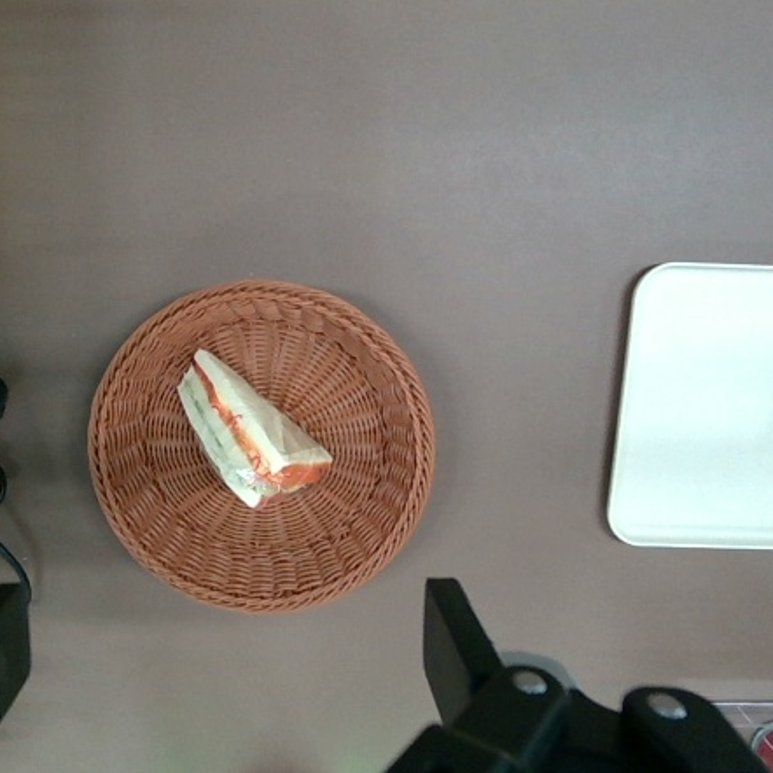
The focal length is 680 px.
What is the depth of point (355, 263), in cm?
59.9
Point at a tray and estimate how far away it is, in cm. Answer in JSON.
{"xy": [712, 406], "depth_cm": 62.1}
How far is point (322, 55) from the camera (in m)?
0.567
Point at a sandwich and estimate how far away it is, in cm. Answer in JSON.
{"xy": [249, 432], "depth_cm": 52.2}
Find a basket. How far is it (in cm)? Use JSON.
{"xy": [354, 373], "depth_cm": 60.3}
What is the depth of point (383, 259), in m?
0.599
